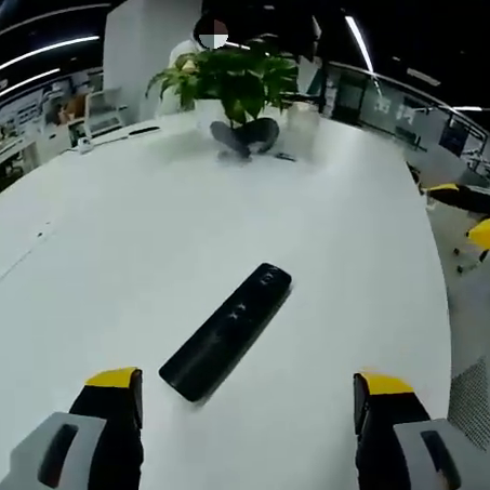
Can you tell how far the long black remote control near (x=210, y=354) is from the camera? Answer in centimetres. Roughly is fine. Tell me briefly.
The long black remote control near (x=210, y=354) is at a depth of 16 cm.
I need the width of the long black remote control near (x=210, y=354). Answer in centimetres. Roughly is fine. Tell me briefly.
For the long black remote control near (x=210, y=354), the width is 4 cm.
